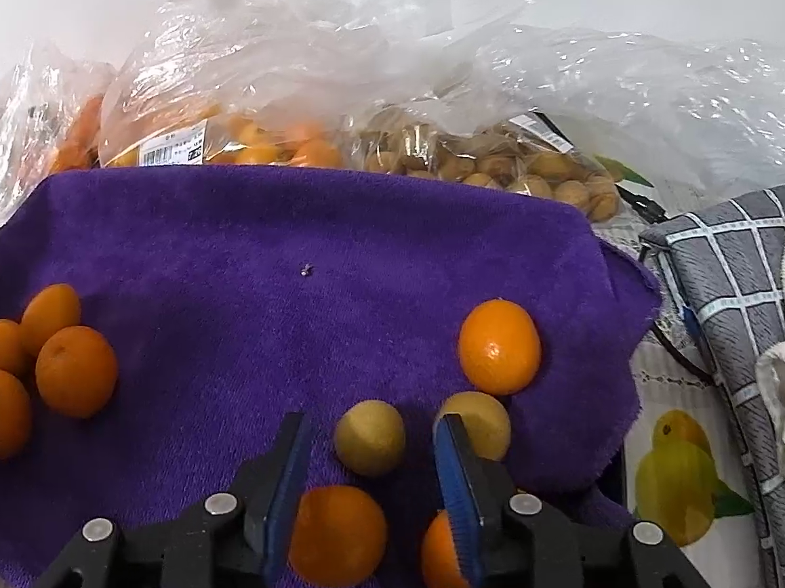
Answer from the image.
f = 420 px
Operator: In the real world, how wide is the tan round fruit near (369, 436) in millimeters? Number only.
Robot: 24
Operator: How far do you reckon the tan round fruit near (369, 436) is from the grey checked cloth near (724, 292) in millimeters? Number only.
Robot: 177
